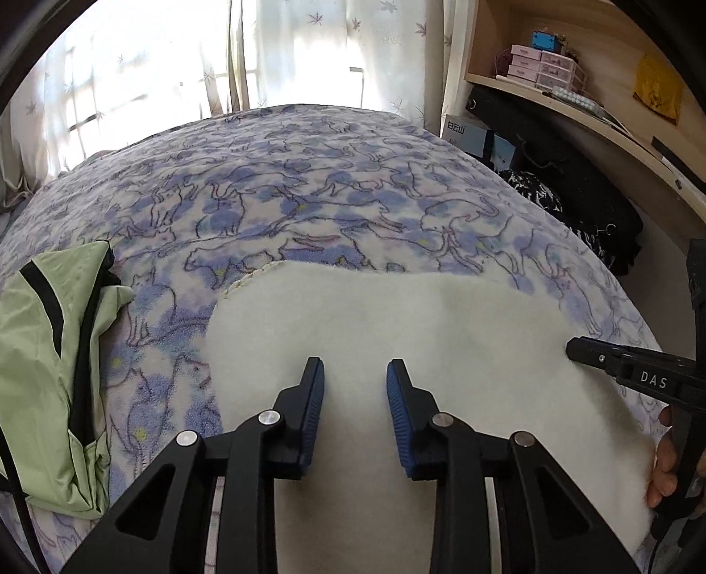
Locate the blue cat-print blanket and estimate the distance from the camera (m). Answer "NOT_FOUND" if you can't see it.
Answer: (307, 193), 0.375 m
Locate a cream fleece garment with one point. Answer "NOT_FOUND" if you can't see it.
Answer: (419, 326)
